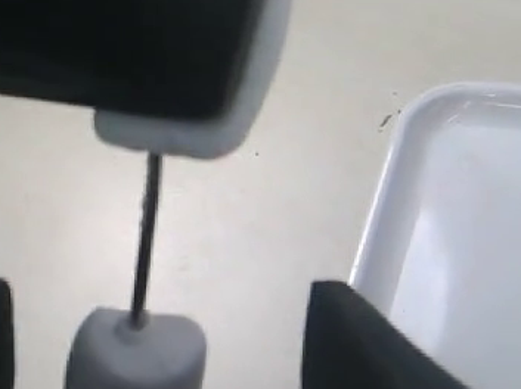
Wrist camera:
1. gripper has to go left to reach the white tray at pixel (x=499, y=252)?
No
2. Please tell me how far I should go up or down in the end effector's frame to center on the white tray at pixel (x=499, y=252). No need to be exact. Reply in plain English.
Move the gripper 9 centimeters down.
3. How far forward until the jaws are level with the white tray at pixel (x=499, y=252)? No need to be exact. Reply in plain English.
Something like 17 centimeters.
